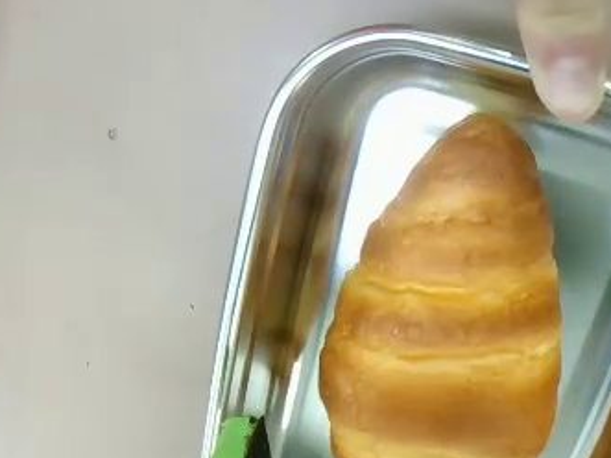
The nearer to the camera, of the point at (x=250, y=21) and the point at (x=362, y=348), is the point at (x=362, y=348).
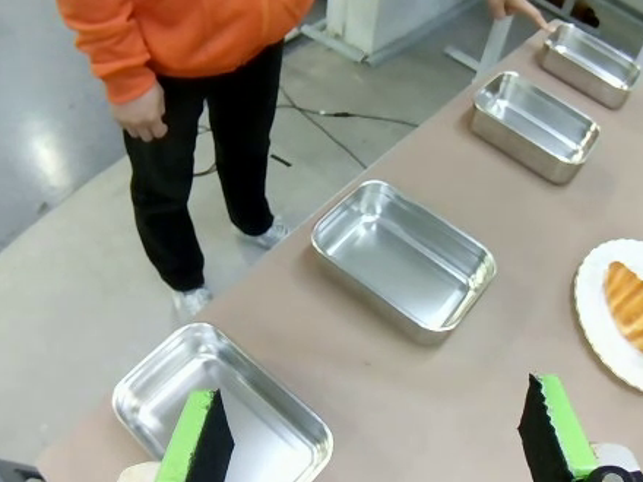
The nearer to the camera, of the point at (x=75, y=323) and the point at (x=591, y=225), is the point at (x=591, y=225).
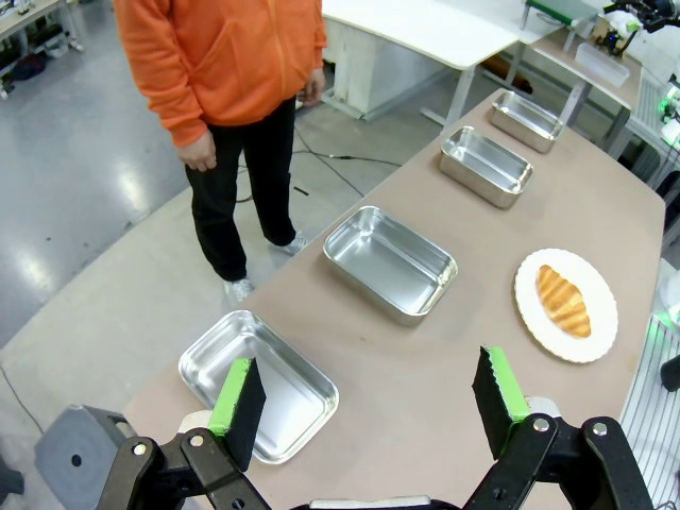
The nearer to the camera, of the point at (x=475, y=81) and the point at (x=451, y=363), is the point at (x=451, y=363).
